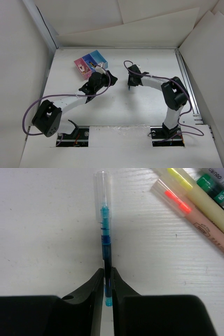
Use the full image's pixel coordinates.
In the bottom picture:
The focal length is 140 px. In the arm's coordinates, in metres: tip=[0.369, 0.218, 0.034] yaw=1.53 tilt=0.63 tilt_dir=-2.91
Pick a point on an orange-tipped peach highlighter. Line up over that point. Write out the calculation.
Orange-tipped peach highlighter: pixel (189, 212)
Going straight down, the gripper lands at: (108, 270)
Error right in the image ≈ 0.073 m
Error up in the image ≈ 0.060 m
Image right, in the arm's axes = (cos(yaw), sin(yaw)) = (cos(1.53), sin(1.53)) = (0.041, 0.999)
Image up, in the arm's axes = (-sin(yaw), cos(yaw)) = (-0.999, 0.041)
Move = error right · image right + error up · image up = 0.073 · (0.041, 0.999) + 0.060 · (-0.999, 0.041) = (-0.057, 0.075) m
Goal = tip + move = (0.369, 0.218) + (-0.057, 0.075) = (0.312, 0.293) m
Distance to move = √((-0.057)² + 0.075²) = 0.094 m
Already lined up (within 0.02 m)? 0.094 ≥ 0.02, so no
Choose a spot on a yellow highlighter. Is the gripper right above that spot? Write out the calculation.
Yellow highlighter: pixel (196, 188)
Going straight down, the gripper lands at: (108, 270)
Error right in the image ≈ 0.075 m
Error up in the image ≈ 0.078 m
Image right, in the arm's axes = (cos(yaw), sin(yaw)) = (cos(1.53), sin(1.53)) = (0.041, 0.999)
Image up, in the arm's axes = (-sin(yaw), cos(yaw)) = (-0.999, 0.041)
Move = error right · image right + error up · image up = 0.075 · (0.041, 0.999) + 0.078 · (-0.999, 0.041) = (-0.075, 0.078) m
Goal = tip + move = (0.369, 0.218) + (-0.075, 0.078) = (0.294, 0.296) m
Distance to move = √((-0.075)² + 0.078²) = 0.108 m
Lined up (within 0.02 m)? 0.108 ≥ 0.02, so no
